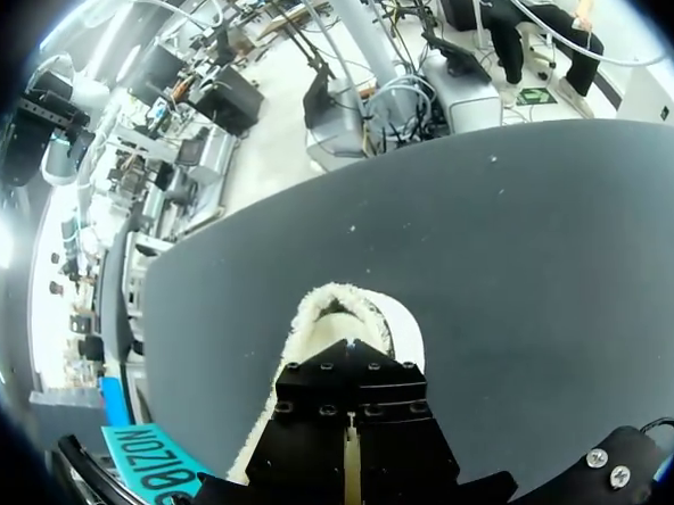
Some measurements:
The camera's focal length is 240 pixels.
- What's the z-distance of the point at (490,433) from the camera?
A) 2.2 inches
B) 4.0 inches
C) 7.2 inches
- B
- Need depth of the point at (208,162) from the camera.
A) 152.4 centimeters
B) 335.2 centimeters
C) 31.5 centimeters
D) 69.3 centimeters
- A
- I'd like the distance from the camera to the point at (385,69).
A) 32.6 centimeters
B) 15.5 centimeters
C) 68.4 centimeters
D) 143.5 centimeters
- C
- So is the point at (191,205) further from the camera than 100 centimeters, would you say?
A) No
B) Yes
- B
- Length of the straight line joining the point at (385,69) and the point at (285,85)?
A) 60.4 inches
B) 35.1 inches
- A
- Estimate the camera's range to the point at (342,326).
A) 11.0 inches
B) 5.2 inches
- B
